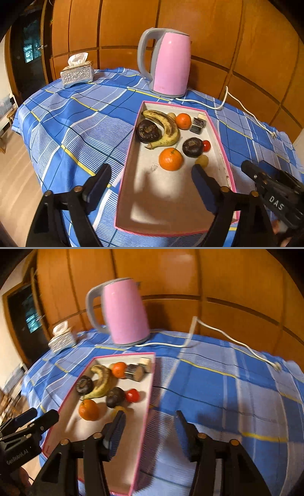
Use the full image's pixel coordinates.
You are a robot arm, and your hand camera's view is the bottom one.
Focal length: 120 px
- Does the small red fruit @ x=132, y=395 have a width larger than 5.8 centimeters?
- no
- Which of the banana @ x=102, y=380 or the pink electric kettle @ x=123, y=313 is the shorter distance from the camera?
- the banana
